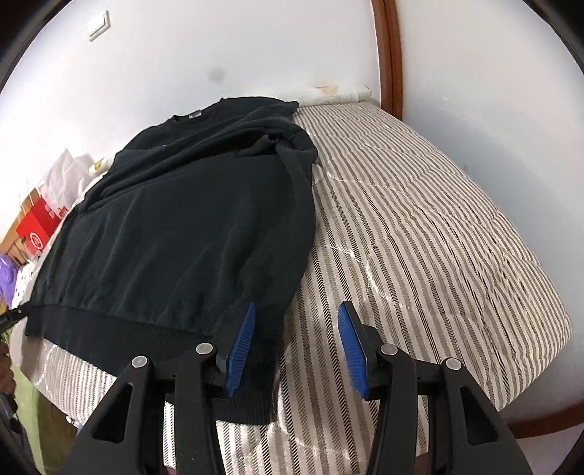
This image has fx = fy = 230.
Prompt: Which is nearer to us in this shot, the sweatshirt at (190,227) or the surface at (393,264)?
Response: The surface at (393,264).

Prompt: Can you tell me which is farther away, the surface at (124,359) or the surface at (407,366)?
Response: I'd go with the surface at (124,359).

Prompt: Where along the depth axis is the surface at (299,292), counting from the camera?
Response: Around 5.9 in.

